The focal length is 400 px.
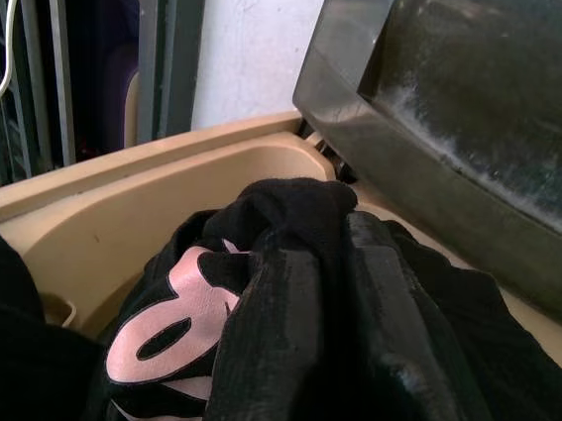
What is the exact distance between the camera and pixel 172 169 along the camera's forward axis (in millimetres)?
274

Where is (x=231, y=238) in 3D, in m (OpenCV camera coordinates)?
(-0.013, 0.007, 0.109)

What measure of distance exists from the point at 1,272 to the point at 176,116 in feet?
1.996

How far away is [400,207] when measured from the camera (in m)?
0.287

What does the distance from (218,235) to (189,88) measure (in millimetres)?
685

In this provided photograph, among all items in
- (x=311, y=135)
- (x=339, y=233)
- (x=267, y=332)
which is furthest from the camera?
(x=311, y=135)

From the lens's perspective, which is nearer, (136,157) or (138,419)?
(138,419)

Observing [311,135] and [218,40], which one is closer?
[311,135]

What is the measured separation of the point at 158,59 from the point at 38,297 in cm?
60.2

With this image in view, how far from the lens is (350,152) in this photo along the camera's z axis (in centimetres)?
30.5

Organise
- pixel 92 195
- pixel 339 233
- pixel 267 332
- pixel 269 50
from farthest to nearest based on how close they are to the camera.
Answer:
pixel 269 50 > pixel 92 195 > pixel 339 233 > pixel 267 332

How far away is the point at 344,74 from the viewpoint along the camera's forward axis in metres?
0.298

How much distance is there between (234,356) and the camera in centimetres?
6.0

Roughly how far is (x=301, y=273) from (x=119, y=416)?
0.248 feet

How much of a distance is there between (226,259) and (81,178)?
0.555ft

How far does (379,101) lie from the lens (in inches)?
11.26

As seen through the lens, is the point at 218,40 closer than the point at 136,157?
No

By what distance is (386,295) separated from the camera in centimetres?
6.6

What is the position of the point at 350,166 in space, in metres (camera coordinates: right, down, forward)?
(0.055, -0.034, 0.315)

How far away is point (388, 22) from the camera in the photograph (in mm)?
272

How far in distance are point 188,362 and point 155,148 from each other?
0.641 ft

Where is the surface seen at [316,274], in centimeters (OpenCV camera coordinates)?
(0.6, 1.1, 7.1)

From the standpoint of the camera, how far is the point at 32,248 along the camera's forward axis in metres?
0.213
